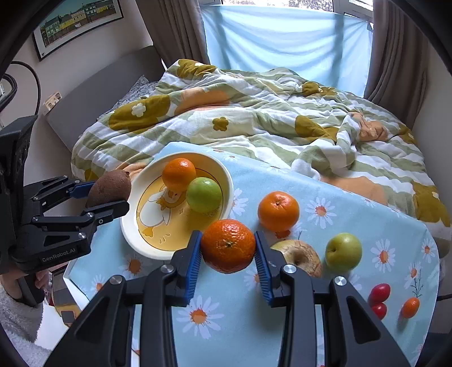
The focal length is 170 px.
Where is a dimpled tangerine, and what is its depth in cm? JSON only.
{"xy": [227, 246], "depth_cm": 9.6}
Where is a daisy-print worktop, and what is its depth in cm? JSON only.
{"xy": [226, 325], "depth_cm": 18.0}
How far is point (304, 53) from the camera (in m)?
0.880
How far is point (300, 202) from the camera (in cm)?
26.4
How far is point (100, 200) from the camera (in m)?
0.143
